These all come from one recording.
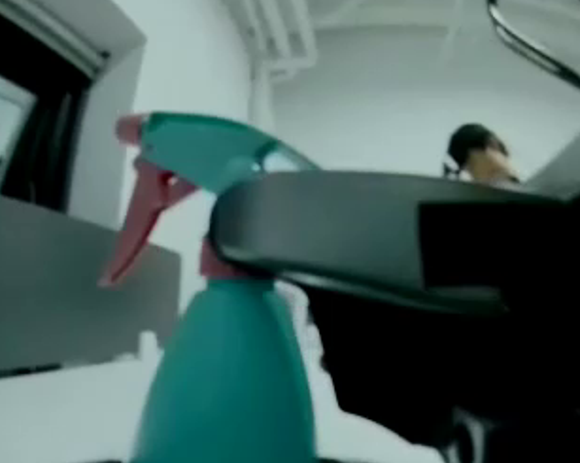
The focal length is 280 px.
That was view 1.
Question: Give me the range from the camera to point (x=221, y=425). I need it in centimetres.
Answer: approximately 5 cm

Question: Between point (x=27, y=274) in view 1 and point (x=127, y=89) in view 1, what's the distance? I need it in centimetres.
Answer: approximately 74 cm

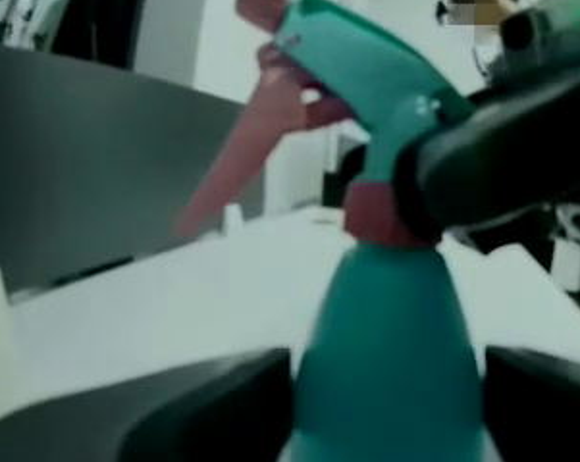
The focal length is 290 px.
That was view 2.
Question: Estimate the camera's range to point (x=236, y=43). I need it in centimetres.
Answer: approximately 74 cm

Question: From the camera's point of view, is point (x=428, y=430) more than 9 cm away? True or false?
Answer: false

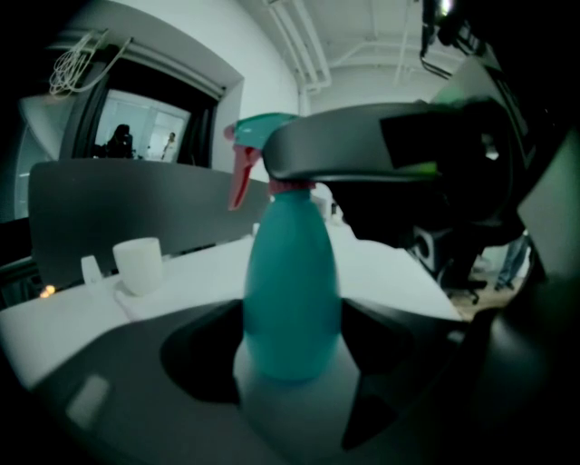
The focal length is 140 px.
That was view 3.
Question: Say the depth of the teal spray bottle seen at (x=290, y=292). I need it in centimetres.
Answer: approximately 7 cm

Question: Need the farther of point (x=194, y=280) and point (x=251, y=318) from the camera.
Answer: point (x=194, y=280)

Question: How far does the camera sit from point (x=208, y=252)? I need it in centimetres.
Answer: approximately 35 cm

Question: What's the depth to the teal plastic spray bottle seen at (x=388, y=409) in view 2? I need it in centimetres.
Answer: approximately 6 cm

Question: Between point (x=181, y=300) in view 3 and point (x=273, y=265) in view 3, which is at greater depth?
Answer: point (x=181, y=300) in view 3

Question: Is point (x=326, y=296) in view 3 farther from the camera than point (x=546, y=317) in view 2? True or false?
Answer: false

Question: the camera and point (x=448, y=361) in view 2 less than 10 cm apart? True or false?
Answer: true

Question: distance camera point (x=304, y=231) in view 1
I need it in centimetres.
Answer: approximately 7 cm

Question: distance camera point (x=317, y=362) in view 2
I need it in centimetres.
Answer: approximately 8 cm

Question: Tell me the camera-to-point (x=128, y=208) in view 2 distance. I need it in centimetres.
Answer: approximately 39 cm

